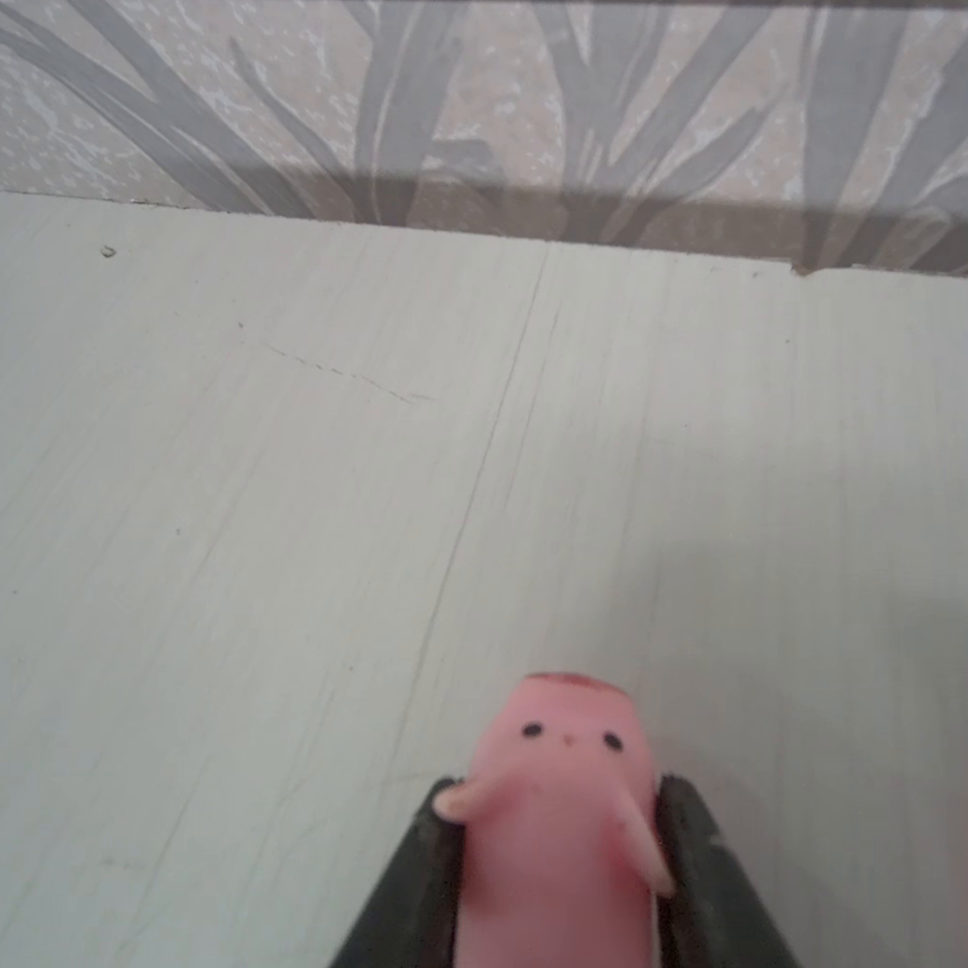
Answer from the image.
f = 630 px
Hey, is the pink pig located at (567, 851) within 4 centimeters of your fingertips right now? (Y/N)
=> Y
